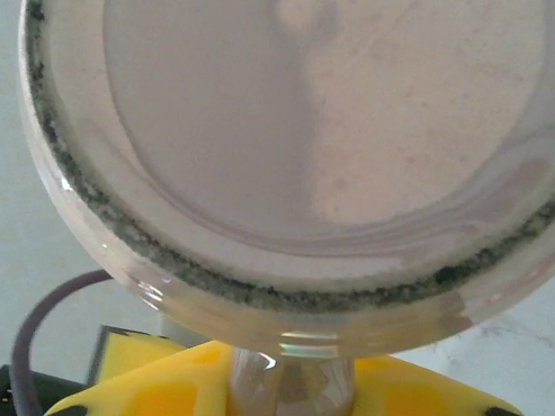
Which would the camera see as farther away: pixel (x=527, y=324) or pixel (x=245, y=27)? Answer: Pixel (x=527, y=324).
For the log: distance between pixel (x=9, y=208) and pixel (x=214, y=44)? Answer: 0.59 m.
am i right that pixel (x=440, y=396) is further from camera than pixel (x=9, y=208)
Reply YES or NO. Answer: NO.
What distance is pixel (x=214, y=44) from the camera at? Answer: 0.06 m.
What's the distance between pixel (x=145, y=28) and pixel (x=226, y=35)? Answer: 0.01 m.
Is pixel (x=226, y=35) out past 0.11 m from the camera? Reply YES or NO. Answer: NO.
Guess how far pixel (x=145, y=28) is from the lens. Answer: 0.06 m.
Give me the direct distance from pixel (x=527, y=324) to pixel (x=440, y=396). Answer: 0.44 m.
